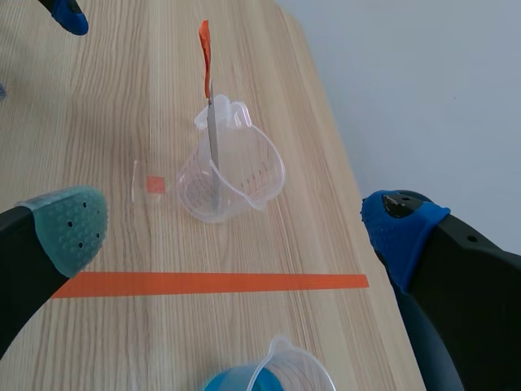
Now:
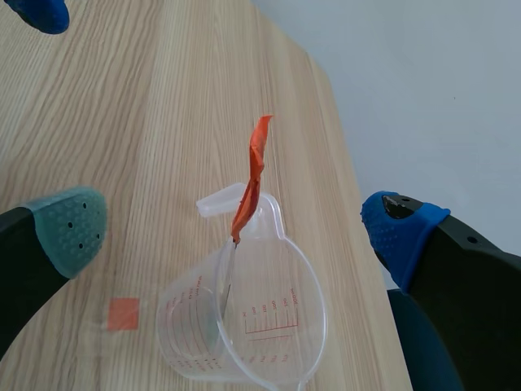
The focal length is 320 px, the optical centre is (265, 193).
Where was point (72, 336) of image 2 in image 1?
[127, 192]
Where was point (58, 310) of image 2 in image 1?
[117, 178]
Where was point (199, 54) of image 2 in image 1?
[182, 16]
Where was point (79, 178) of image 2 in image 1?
[113, 105]
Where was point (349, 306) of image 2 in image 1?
[324, 199]
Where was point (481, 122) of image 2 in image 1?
[446, 48]
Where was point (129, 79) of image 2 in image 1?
[133, 39]
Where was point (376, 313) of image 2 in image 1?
[349, 206]
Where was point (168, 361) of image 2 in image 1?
[187, 207]
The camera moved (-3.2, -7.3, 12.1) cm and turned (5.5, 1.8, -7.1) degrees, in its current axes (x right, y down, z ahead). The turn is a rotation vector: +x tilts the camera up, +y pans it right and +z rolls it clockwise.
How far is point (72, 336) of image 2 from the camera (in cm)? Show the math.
Match in image 1: (127, 192)
Lens distortion: small
Without the rotation = (127, 192) rotated by (-5.5, -1.8, 7.1) degrees = (114, 205)
Shift in y = 205 - 336 = -131 px
Pixels from centre = 205 - 193 = 12 px
Depth = (focal length * move down - pixels from centre * move ahead) / shift = (320 * (-7.3) - 12 * 12.1) / (-131) = (-2336 - 145.2) / (-131) = -2481.2 / (-131) = 18.9 cm
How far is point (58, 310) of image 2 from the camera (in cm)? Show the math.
Match in image 1: (117, 178)
Lens distortion: small
Without the rotation = (117, 178) rotated by (-5.5, -1.8, 7.1) degrees = (106, 190)
Shift in y = 190 - 310 = -120 px
Pixels from centre = 190 - 193 = -3 px
Depth = (focal length * move down - pixels from centre * move ahead) / shift = (320 * (-7.3) - (-3) * 12.1) / (-120) = (-2336 - (-36.3)) / (-120) = -2299.7 / (-120) = 19.2 cm
